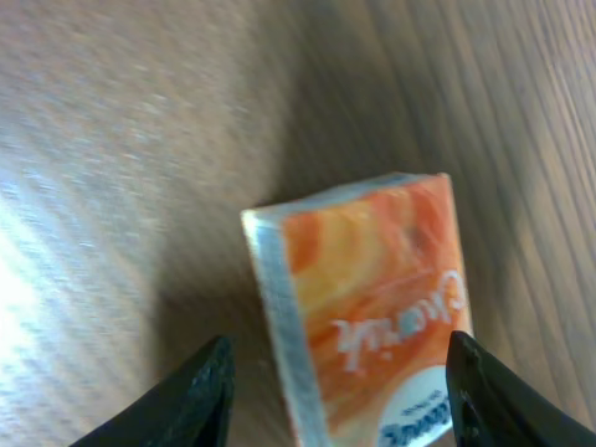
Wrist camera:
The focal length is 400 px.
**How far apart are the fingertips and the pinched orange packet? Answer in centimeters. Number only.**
3

